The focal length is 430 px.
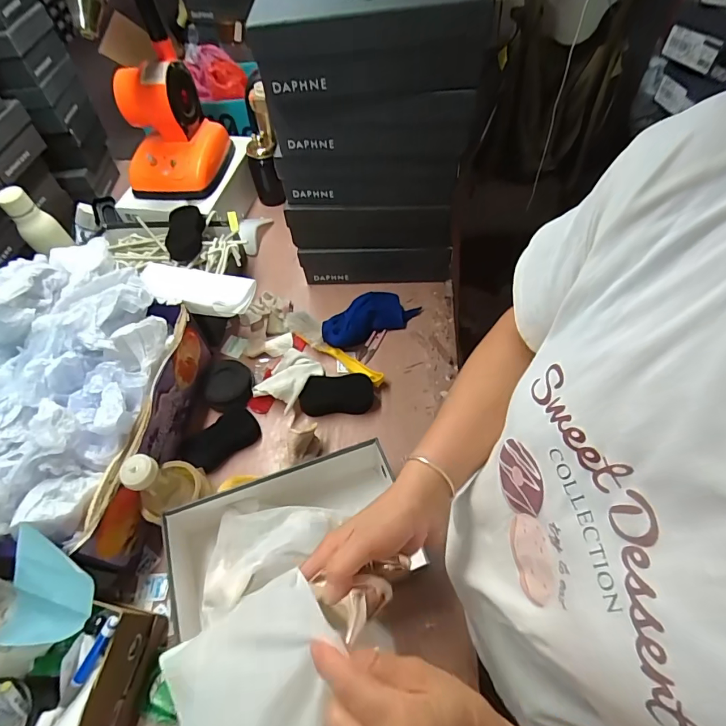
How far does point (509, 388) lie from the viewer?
15.85 inches

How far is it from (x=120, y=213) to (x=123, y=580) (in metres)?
0.731

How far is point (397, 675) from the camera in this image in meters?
0.259

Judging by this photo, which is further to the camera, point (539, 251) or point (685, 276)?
point (539, 251)

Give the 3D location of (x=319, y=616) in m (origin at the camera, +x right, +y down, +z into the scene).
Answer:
(-0.029, 0.167, 0.286)

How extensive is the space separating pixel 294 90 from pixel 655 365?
581 millimetres

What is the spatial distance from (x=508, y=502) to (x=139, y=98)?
3.141ft

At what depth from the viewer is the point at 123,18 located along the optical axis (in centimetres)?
214.2

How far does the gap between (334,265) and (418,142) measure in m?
0.293

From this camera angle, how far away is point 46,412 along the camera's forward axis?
53.6 centimetres

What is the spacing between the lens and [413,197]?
0.739 metres

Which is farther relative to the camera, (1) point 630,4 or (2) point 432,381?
(1) point 630,4

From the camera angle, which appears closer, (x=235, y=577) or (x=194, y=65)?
(x=235, y=577)

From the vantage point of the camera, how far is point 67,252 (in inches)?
28.14

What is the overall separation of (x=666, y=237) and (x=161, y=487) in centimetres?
59.3

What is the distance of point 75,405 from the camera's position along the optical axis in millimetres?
590

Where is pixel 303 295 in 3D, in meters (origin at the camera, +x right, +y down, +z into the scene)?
(-0.129, -0.147, 0.946)

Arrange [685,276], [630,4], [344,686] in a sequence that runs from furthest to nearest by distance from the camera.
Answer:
[630,4], [344,686], [685,276]

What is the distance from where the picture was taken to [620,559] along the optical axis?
0.774ft

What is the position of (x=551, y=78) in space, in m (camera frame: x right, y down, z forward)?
(0.428, -0.644, 0.985)

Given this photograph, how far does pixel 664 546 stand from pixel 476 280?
1.187 meters

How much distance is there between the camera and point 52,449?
518mm

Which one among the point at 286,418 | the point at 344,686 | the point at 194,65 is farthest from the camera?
the point at 194,65
